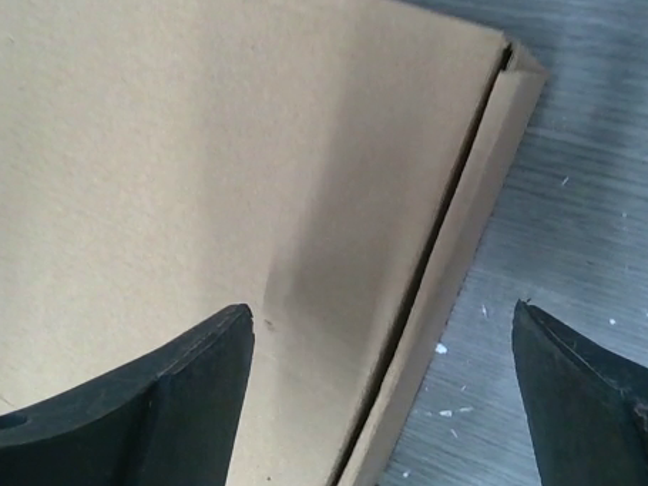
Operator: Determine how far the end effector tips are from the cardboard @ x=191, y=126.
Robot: The Euclidean distance from the gripper fingertips to the cardboard is 0.08 metres.
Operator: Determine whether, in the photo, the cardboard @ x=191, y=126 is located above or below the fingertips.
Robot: In the photo, the cardboard @ x=191, y=126 is above the fingertips.
